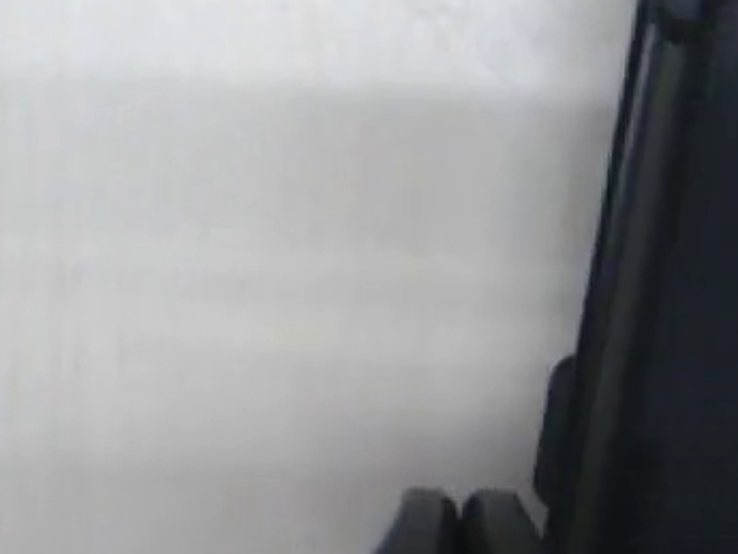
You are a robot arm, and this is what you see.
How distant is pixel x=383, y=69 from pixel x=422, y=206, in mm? About 26mm.
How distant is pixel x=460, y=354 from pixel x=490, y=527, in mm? About 102mm.
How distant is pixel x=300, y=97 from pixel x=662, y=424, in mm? About 88mm.
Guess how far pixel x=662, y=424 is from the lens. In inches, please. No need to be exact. About 7in.
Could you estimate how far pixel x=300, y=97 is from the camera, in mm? About 197mm.
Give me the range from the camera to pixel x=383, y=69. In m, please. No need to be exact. About 0.20m.
